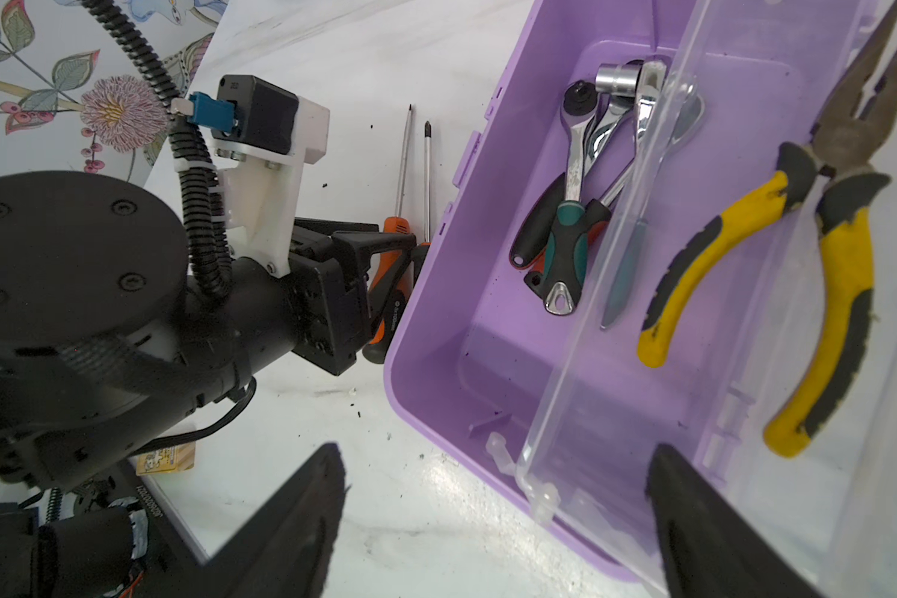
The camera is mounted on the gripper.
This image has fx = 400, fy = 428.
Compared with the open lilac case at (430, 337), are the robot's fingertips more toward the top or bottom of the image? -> The robot's fingertips are closer to the bottom edge than the open lilac case at (430, 337).
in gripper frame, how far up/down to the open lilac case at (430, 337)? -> The gripper's vertical error to the open lilac case at (430, 337), expressed in its own frame, is 7.1 centimeters down.
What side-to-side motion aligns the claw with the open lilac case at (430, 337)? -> 3.5 centimeters to the left to line up with the open lilac case at (430, 337).
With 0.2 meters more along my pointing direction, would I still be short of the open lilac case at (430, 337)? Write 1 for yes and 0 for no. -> 0
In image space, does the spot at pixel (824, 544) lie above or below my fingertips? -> In the photo, the spot at pixel (824, 544) is below the fingertips.
